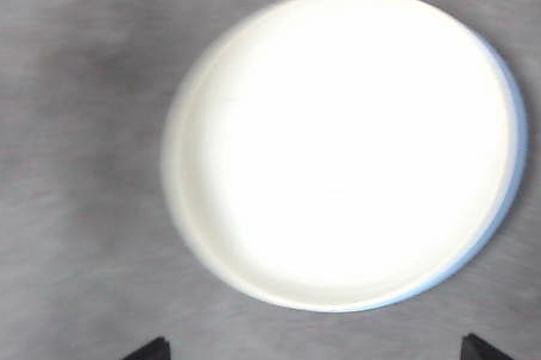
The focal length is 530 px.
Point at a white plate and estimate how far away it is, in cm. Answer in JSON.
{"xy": [341, 146], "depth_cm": 34.7}
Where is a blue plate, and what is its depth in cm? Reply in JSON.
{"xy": [510, 163], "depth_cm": 30.2}
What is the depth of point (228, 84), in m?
0.376
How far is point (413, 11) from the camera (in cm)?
34.0
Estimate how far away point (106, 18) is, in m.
0.430
